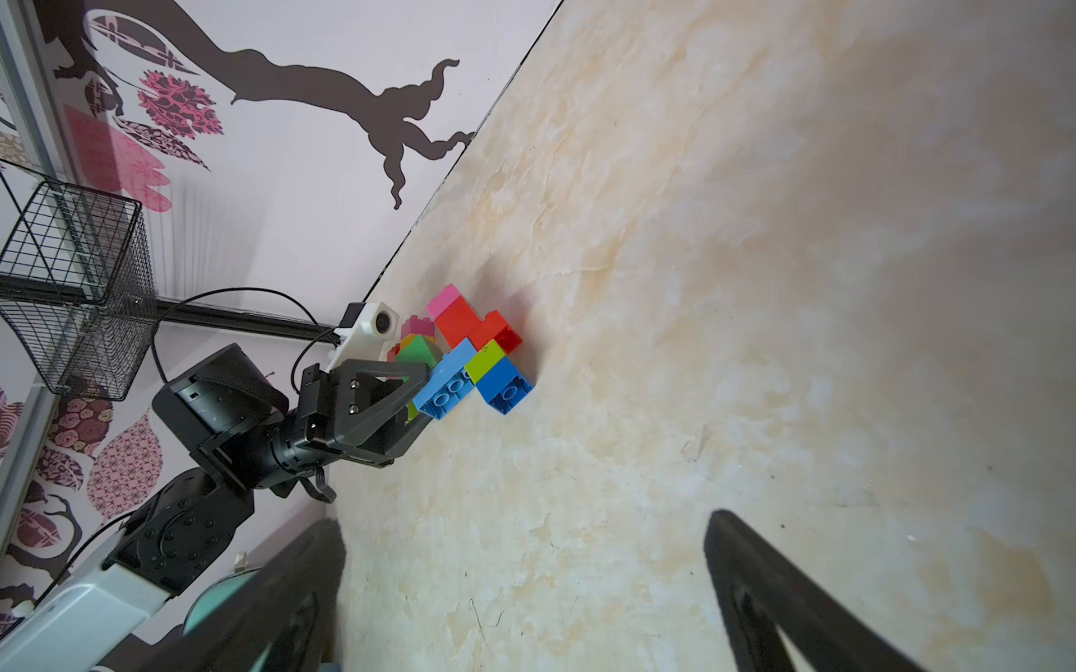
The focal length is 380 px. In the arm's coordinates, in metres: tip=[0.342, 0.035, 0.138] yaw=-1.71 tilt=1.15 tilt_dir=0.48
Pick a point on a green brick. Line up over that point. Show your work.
Green brick: pixel (491, 353)
Spot straight below the gripper: (754, 515)
Offset right in the image ≈ -0.155 m
Offset up in the image ≈ 0.098 m
Image right, in the arm's axes = (cos(yaw), sin(yaw)) = (cos(-1.71), sin(-1.71)) = (-0.139, -0.990)
Image up, in the arm's axes = (-sin(yaw), cos(yaw)) = (0.990, -0.139)
Move = offset right · image right + offset up · image up = -0.155 · (-0.139, -0.990) + 0.098 · (0.990, -0.139) = (0.119, 0.140) m
New position = tip + move = (0.342, 0.035) + (0.119, 0.140) = (0.461, 0.175) m
Length of the move = √(0.119² + 0.140²) = 0.184 m
Lined up before the move (within 0.02 m)? 0.184 ≥ 0.02, so no
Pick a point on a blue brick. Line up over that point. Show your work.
Blue brick: pixel (450, 383)
Spot straight below the gripper: (754, 515)
Offset right in the image ≈ -0.191 m
Offset up in the image ≈ 0.080 m
Image right, in the arm's axes = (cos(yaw), sin(yaw)) = (cos(-1.71), sin(-1.71)) = (-0.139, -0.990)
Image up, in the arm's axes = (-sin(yaw), cos(yaw)) = (0.990, -0.139)
Move = offset right · image right + offset up · image up = -0.191 · (-0.139, -0.990) + 0.080 · (0.990, -0.139) = (0.106, 0.178) m
New position = tip + move = (0.342, 0.035) + (0.106, 0.178) = (0.448, 0.213) m
Length of the move = √(0.106² + 0.178²) = 0.207 m
Lined up before the move (within 0.02 m)? 0.207 ≥ 0.02, so no
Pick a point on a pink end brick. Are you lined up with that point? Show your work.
Pink end brick: pixel (416, 325)
Spot straight below the gripper: (754, 515)
Offset right in the image ≈ -0.345 m
Offset up in the image ≈ 0.180 m
Image right, in the arm's axes = (cos(yaw), sin(yaw)) = (cos(-1.71), sin(-1.71)) = (-0.139, -0.990)
Image up, in the arm's axes = (-sin(yaw), cos(yaw)) = (0.990, -0.139)
Move = offset right · image right + offset up · image up = -0.345 · (-0.139, -0.990) + 0.180 · (0.990, -0.139) = (0.226, 0.317) m
New position = tip + move = (0.342, 0.035) + (0.226, 0.317) = (0.568, 0.352) m
Length of the move = √(0.226² + 0.317²) = 0.389 m
Lined up (within 0.02 m)? 0.389 ≥ 0.02, so no
